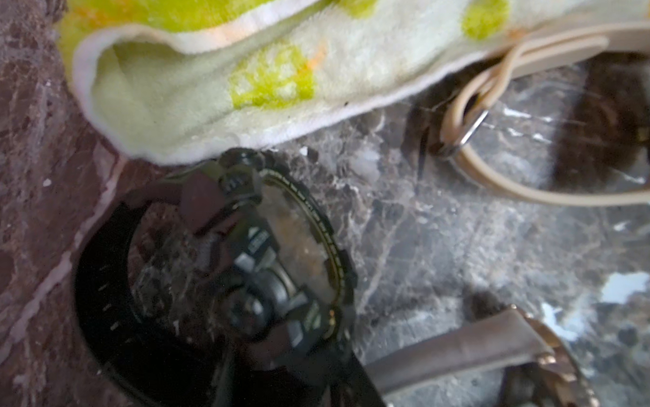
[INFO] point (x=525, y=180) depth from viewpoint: 116 millimetres
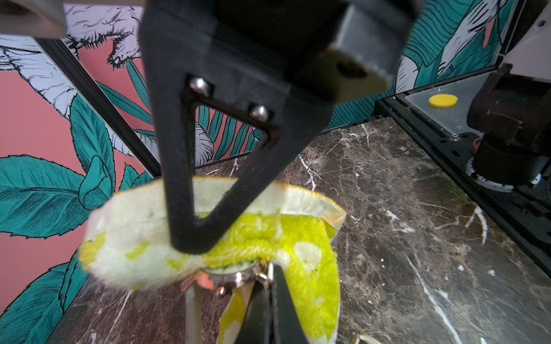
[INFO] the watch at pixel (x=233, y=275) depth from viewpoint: 84 millimetres
